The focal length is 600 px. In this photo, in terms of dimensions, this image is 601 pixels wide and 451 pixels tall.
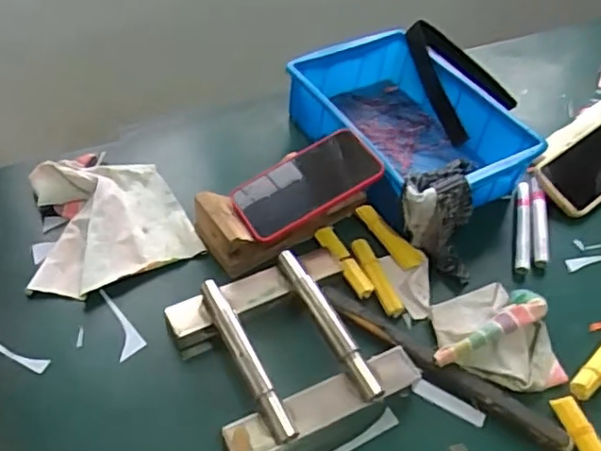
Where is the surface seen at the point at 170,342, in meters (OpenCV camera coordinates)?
(-0.134, 0.120, 0.613)

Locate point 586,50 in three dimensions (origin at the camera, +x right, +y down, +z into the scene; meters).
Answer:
(0.460, -0.285, 1.023)

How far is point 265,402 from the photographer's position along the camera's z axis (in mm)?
541

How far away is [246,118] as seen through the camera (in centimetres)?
84.7

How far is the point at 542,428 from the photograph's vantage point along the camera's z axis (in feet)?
1.93

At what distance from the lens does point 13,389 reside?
569 mm

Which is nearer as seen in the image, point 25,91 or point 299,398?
point 299,398

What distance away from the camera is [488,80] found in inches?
33.08

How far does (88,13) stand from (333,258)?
958mm

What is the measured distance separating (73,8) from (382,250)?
0.97 m

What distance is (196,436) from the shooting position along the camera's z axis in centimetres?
55.8

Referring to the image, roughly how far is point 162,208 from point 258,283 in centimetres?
16.6

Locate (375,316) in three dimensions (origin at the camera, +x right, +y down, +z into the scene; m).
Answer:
(0.078, 0.095, 0.649)

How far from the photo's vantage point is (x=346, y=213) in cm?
74.5

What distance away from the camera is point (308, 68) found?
826 millimetres

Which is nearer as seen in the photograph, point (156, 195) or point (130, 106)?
point (156, 195)

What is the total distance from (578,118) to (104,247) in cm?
67.6

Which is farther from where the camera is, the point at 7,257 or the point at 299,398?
the point at 7,257

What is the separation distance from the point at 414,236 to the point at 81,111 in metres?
1.04

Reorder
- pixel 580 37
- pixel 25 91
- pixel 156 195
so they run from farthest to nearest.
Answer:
pixel 25 91 → pixel 580 37 → pixel 156 195

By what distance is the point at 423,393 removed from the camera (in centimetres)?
60.8

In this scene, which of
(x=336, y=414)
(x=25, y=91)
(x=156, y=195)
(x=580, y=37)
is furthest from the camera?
(x=25, y=91)

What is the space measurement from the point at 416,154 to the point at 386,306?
0.820 ft
